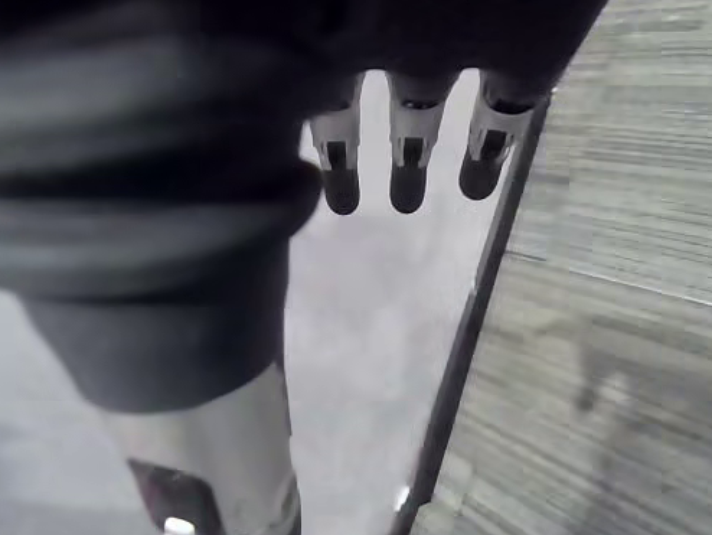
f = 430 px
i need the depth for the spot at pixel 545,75 approx. 8.0 centimetres
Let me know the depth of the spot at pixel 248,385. approx. 7.3 centimetres
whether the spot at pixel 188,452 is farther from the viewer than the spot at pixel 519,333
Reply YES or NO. NO
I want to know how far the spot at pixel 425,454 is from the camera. approx. 66.1 centimetres
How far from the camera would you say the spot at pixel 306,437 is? approx. 47.6 centimetres
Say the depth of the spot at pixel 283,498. approx. 9.5 centimetres
